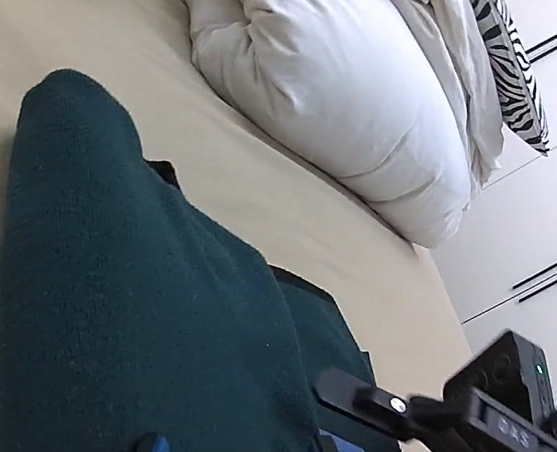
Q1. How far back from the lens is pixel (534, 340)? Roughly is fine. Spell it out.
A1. One hundred forty-four centimetres

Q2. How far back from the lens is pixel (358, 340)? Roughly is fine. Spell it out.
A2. Forty centimetres

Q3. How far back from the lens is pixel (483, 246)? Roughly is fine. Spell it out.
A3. One hundred sixty-nine centimetres

